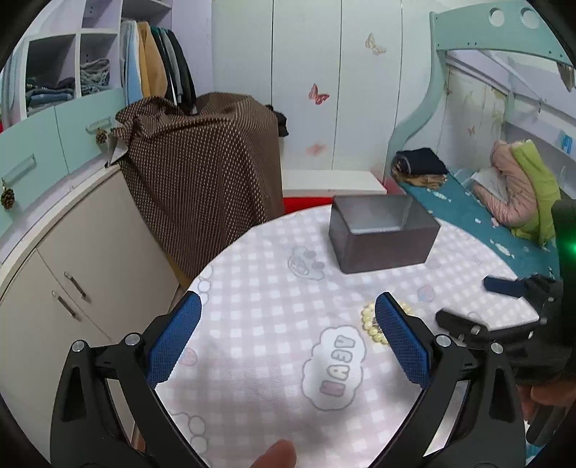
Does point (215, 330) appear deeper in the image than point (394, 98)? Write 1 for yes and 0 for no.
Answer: 0
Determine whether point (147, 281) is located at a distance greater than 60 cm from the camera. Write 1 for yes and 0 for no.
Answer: 1
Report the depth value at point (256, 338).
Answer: 21.1 cm.
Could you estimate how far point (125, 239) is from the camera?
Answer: 63.4 cm.
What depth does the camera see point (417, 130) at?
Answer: The camera is 118.1 cm from point (417, 130).
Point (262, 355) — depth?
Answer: 19.6 cm from the camera.
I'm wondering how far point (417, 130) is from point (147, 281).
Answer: Straight line: 172.8 cm.
